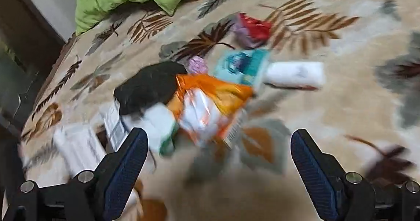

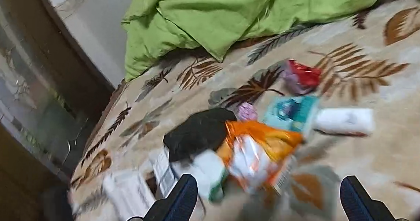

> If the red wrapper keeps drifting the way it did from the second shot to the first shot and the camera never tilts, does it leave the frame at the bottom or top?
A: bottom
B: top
B
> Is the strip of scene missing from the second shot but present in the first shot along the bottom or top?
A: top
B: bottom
B
